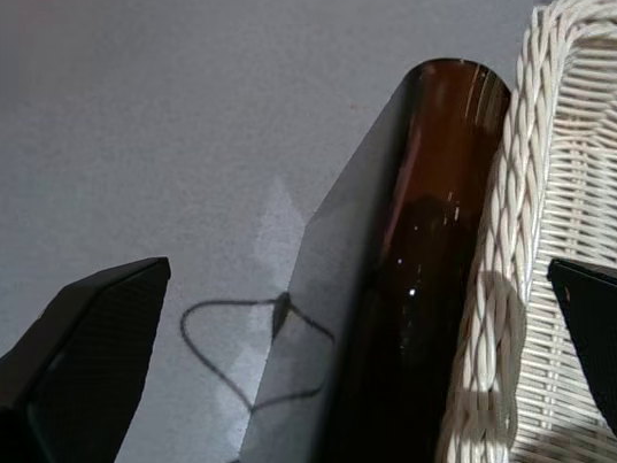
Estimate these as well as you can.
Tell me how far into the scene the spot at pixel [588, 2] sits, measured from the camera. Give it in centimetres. 16.3 centimetres
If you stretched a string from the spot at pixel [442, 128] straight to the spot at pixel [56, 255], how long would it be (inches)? 20.7 inches
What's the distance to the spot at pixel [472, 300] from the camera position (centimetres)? 14.2 centimetres
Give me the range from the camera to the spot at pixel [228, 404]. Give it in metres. 0.516 metres
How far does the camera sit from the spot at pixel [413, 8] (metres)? 0.654 metres
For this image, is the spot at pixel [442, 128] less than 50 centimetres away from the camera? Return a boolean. true
